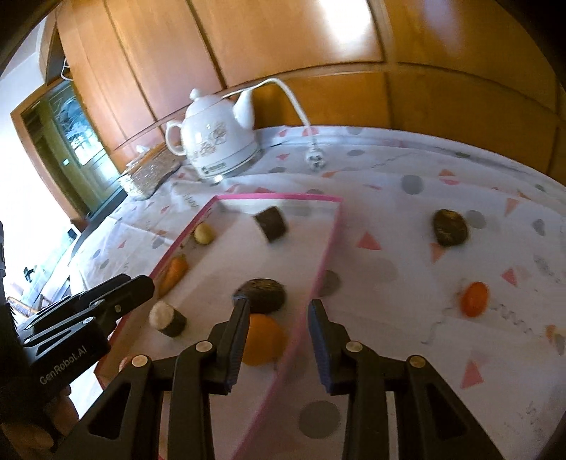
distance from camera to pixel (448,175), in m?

Approximately 0.243 metres.

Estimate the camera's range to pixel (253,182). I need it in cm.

Approximately 34.0 centimetres.

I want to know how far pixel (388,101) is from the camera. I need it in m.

Approximately 0.293 metres.

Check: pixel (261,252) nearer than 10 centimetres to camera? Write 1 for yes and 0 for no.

0

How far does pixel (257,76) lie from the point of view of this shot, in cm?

Approximately 36.6 centimetres.

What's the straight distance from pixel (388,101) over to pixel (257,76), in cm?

Approximately 27.7 centimetres.

